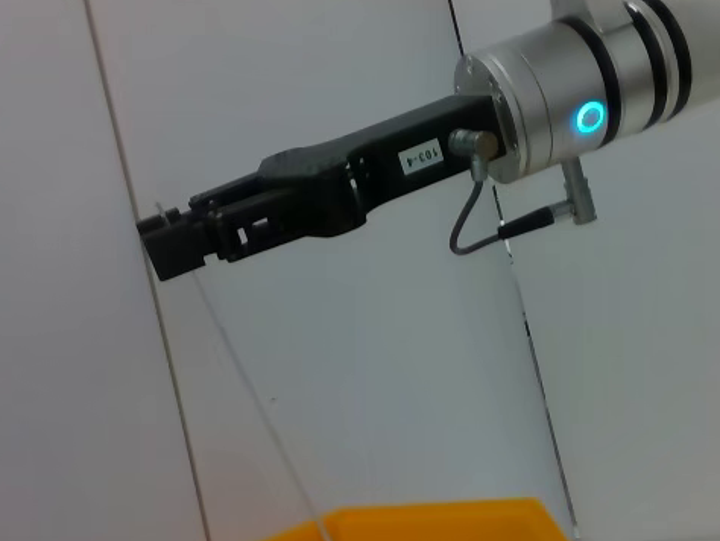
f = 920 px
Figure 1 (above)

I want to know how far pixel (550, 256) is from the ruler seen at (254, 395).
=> 353mm.
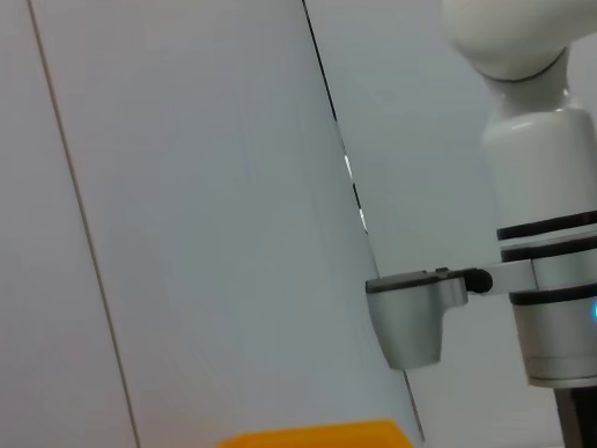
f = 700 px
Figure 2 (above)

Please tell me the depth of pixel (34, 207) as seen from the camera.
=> 583mm.
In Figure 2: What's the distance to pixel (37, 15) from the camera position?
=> 633mm.
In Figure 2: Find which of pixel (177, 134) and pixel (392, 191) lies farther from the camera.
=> Pixel (392, 191).
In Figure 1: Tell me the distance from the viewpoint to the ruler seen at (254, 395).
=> 654mm.
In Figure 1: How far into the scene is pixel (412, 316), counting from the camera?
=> 788mm.
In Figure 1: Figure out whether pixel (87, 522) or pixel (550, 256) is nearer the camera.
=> Pixel (87, 522).
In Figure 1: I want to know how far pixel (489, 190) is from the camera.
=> 903mm.
